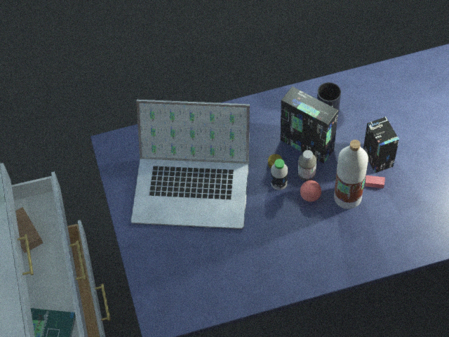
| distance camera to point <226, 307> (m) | 2.9 |
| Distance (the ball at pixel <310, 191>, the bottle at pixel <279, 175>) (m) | 0.1 |
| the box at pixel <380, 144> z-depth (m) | 3.0 |
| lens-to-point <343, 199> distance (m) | 3.0 |
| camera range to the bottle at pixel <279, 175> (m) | 3.1 |
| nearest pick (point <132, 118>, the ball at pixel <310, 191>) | ball at pixel <310, 191> |
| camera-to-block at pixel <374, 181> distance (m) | 3.1 |
